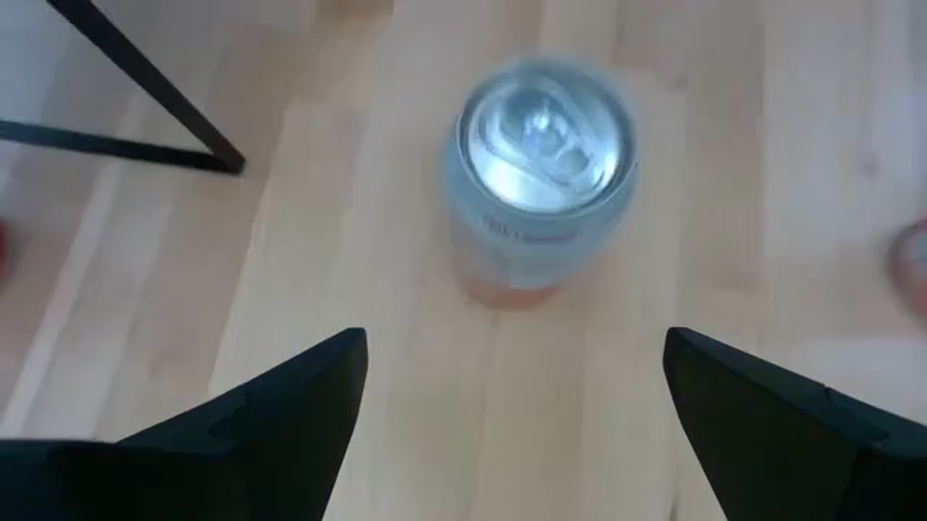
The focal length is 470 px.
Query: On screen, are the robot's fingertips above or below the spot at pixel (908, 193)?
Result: Below.
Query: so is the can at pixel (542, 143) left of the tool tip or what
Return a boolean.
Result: False
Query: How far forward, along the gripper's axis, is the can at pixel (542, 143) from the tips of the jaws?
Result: 4.9 centimetres.
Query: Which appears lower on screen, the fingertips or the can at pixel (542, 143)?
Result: The fingertips.
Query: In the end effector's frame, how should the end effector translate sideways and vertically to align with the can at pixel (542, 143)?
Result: 1.2 centimetres right; 4.2 centimetres up.
